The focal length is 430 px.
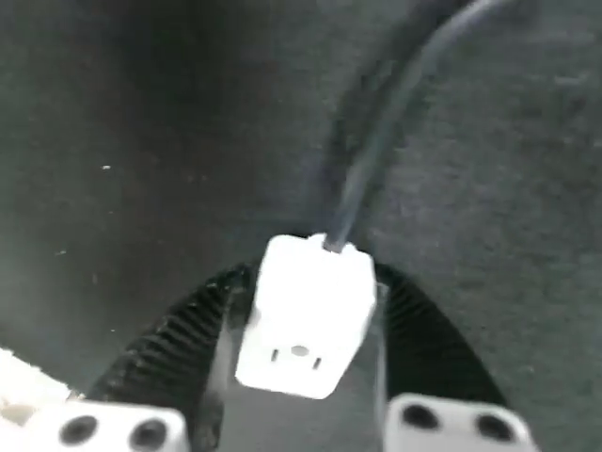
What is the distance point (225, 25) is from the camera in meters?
0.080

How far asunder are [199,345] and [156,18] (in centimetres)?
6.8

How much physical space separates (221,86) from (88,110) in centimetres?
3.5

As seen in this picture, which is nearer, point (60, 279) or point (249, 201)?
point (249, 201)

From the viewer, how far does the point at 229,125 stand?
0.092 m

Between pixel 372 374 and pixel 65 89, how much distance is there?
115mm

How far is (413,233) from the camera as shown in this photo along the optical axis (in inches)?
3.84

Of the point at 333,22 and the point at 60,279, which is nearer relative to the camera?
the point at 333,22

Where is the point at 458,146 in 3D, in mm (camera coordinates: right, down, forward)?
(31, -14, 83)

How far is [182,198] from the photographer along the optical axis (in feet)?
0.358

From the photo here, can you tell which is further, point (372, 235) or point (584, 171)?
point (372, 235)

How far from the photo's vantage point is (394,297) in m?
0.110

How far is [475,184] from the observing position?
0.086m

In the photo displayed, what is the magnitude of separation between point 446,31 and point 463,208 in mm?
36

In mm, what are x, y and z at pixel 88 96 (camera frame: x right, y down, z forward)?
(-47, -28, 97)

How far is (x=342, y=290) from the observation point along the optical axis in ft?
0.351

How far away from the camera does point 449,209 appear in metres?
0.092

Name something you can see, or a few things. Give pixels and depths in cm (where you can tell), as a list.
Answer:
- counter (114, 113): 9.8 cm
- dark cord (376, 160)
